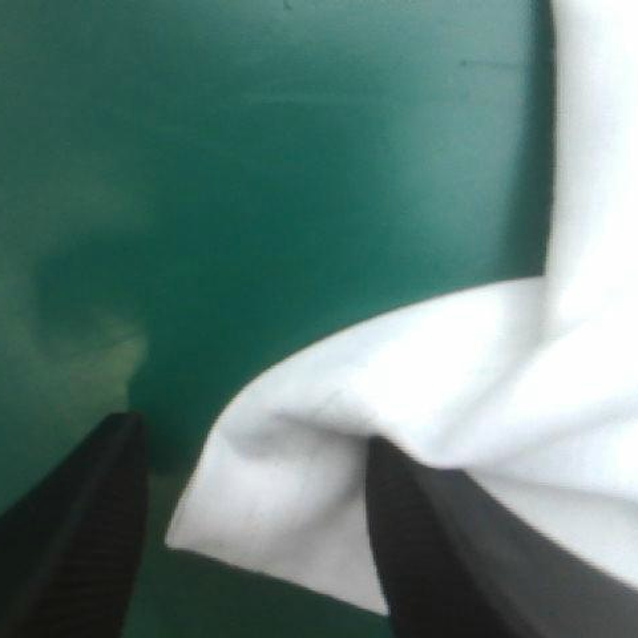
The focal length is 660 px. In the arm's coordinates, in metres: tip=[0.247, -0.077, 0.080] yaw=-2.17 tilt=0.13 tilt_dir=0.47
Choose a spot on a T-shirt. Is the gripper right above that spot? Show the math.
T-shirt: pixel (302, 485)
Where the gripper would land: (265, 453)
Offset right in the picture ≈ 0.007 m
Offset up in the picture ≈ -0.006 m
Picture right, in the arm's axes = (cos(yaw), sin(yaw)) = (cos(-2.17), sin(-2.17)) = (-0.564, -0.826)
Picture up, in the arm's axes = (-sin(yaw), cos(yaw)) = (0.826, -0.564)
Move = offset right · picture right + offset up · picture up = 0.007 · (-0.564, -0.826) + (-0.006) · (0.826, -0.564) = (-0.009, -0.002) m
New position = tip + move = (0.247, -0.077) + (-0.009, -0.002) = (0.238, -0.079) m
Length of the move = √((-0.009)² + (-0.002)²) = 0.009 m
Lined up (within 0.02 m)? 0.009 < 0.02, so yes
